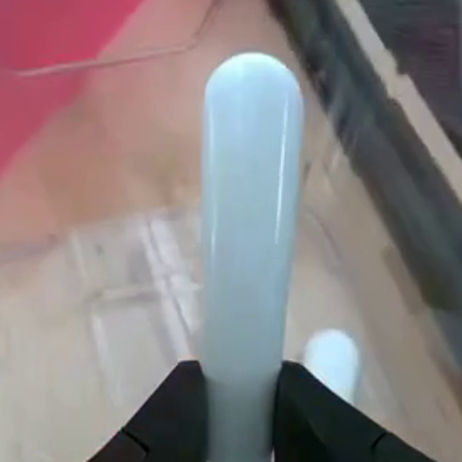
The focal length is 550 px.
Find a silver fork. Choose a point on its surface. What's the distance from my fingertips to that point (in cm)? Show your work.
Where the fingertips would meet: at (237, 388), depth ≈ 10.9 cm
Silver fork: at (249, 256), depth ≈ 9.4 cm
Ahead = object depth − fingertip depth = 9.4 − 10.9 = -1.5 cm
Right of the fingertips ≈ 0.1 cm
Down from the fingertips ≈ -2.5 cm
Total distance = √(ahead² + right² + down²) = √((-1.5)² + 0.1² + (-2.5)²) = 2.9 cm
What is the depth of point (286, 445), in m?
0.092
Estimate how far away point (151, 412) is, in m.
0.081
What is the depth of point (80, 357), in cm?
19.1
